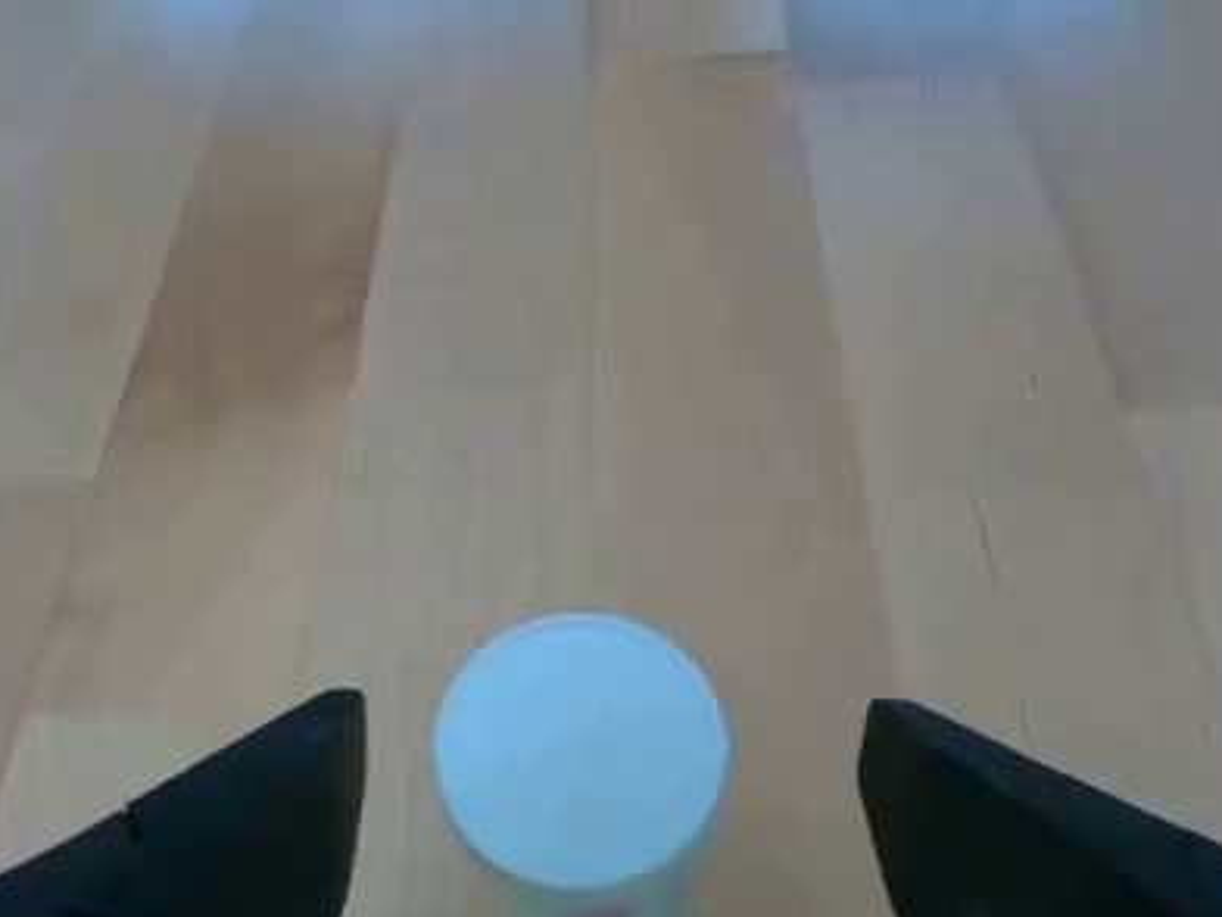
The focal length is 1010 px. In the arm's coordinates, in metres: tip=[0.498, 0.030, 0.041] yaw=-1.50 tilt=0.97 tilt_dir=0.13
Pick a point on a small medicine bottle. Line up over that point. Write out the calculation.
Small medicine bottle: at (584, 759)
Where the gripper would land: (619, 747)
Error right in the image ≈ -0.003 m
Error up in the image ≈ -0.010 m
Image right, in the arm's axes = (cos(yaw), sin(yaw)) = (cos(-1.50), sin(-1.50)) = (0.071, -0.997)
Image up, in the arm's axes = (-sin(yaw), cos(yaw)) = (0.997, 0.071)
Move = error right × image right + error up × image up = -0.003 × (0.071, -0.997) + (-0.010) × (0.997, 0.071) = (-0.010, 0.002) m
New position = tip + move = (0.498, 0.030) + (-0.010, 0.002) = (0.488, 0.032) m
Distance to move = √((-0.010)² + 0.002²) = 0.010 m
Lined up before the move (within 0.02 m)? 0.010 < 0.02, so yes
